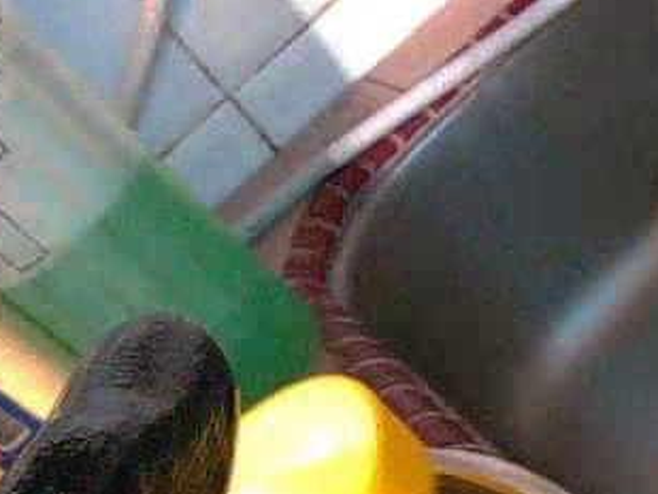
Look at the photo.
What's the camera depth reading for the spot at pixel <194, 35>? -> Close to 42.5 cm.
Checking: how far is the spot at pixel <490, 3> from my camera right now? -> Close to 41.5 cm.
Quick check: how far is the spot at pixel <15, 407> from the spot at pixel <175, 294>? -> I'd say 5.6 cm.
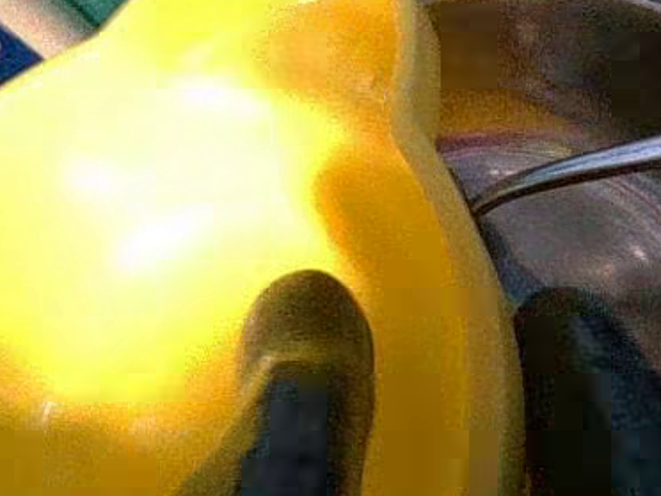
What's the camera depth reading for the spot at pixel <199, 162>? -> Close to 16.0 cm.
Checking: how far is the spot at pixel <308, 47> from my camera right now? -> Close to 14.0 cm.
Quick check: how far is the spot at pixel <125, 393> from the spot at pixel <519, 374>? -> I'd say 11.4 cm.
